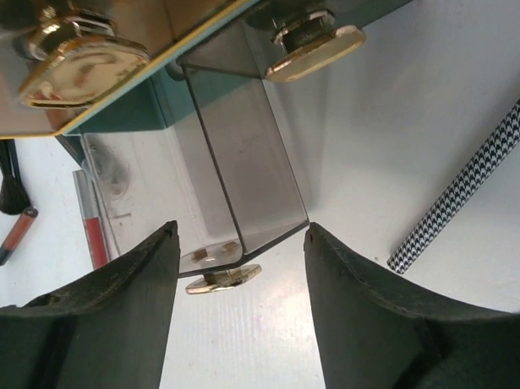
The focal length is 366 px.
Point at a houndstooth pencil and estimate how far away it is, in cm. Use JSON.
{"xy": [493, 144], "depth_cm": 14.2}
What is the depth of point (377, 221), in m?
0.176
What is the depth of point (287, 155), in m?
0.196
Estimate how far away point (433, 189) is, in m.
0.160
